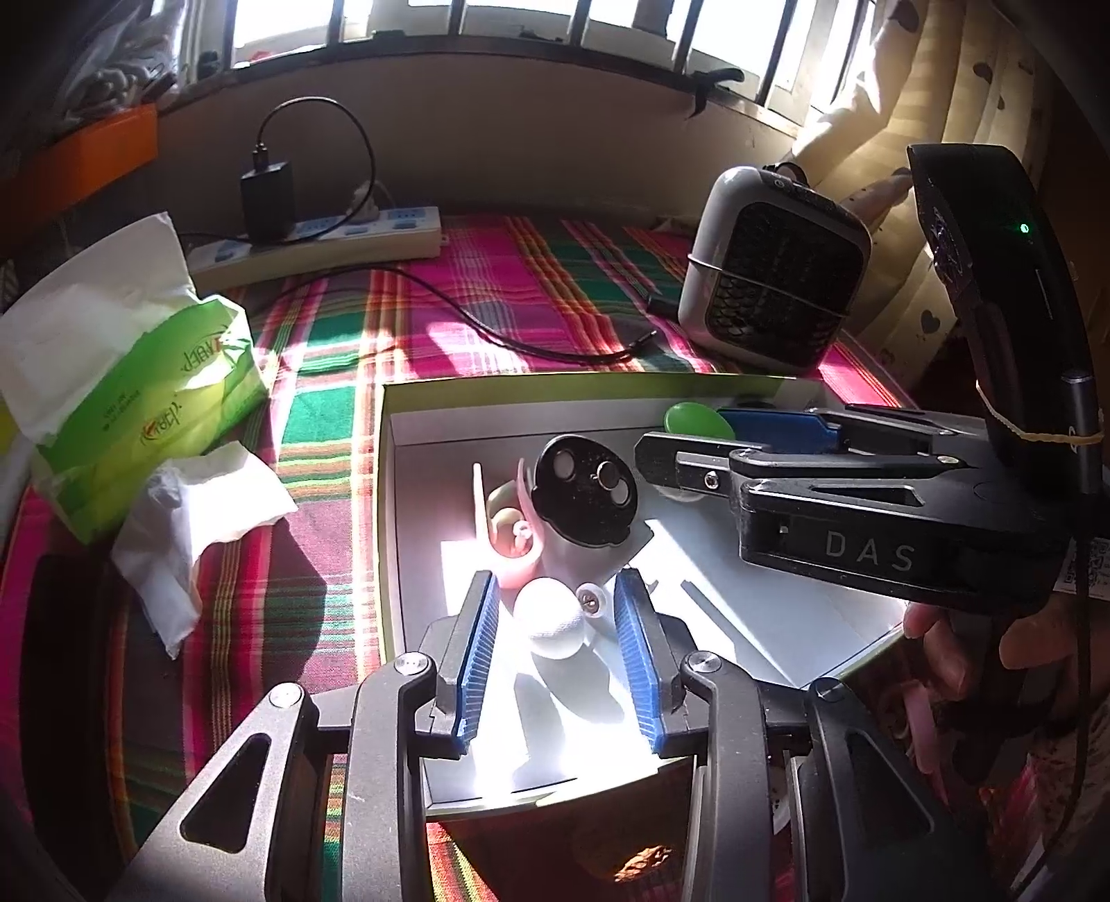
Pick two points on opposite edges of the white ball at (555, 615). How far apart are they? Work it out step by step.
True size ≈ 1.9 cm
Edge pixels: (524, 635), (578, 601)
Size in the image = √((578 - 524)² + (635 - 601)²) = 64 px
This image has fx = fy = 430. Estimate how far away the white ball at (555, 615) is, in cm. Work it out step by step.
Depth = focal length × true size / size in the image = 430 × 1.9 / 64 = 12.8 cm
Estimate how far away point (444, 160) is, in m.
0.380
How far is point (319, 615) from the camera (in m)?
0.129
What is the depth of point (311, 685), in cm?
11.2
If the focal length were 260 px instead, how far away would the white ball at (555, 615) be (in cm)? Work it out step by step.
Depth = focal length × true size / size in the image = 260 × 1.9 / 64 = 7.7 cm
